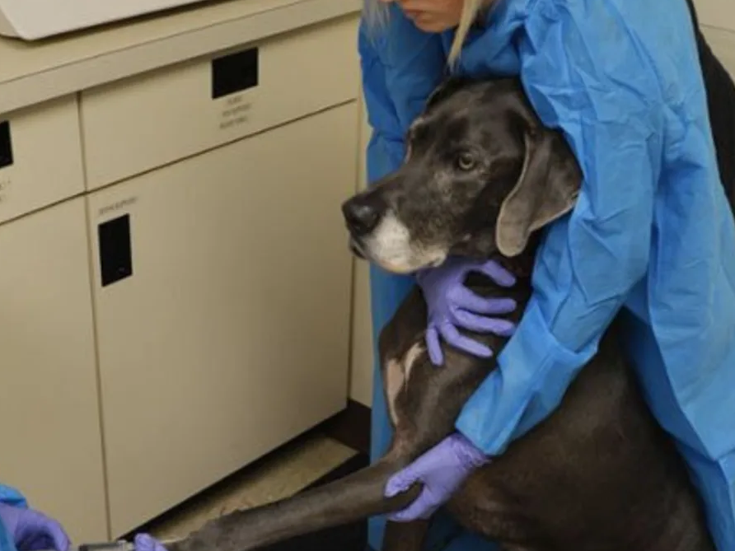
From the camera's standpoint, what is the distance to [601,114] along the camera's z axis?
1.42 m

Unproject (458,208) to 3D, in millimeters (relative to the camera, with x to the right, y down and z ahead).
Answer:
(108, -80, 1542)

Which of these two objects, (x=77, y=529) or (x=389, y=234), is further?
(x=77, y=529)

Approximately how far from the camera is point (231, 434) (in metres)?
2.35

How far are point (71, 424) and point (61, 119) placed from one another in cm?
51

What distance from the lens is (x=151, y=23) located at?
1.93 metres

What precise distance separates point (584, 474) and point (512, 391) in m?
0.26

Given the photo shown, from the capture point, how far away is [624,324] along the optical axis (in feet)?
5.57

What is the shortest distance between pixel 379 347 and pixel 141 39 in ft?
1.87

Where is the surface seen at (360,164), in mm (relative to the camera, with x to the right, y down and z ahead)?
(-13, -202, 2336)

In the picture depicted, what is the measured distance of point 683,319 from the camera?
1579 mm

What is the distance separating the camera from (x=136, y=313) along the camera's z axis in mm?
2067

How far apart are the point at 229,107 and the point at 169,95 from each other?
0.44 feet

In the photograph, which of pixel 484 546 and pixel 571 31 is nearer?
pixel 571 31

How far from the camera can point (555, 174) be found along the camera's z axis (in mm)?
1468

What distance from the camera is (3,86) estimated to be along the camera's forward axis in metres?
1.68

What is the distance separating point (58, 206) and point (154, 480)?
0.60m

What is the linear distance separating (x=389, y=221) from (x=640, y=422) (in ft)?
1.55

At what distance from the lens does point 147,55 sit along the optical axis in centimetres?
185

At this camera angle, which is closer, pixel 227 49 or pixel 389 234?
pixel 389 234

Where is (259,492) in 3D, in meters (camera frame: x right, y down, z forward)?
(-0.21, 0.42, 2.44)
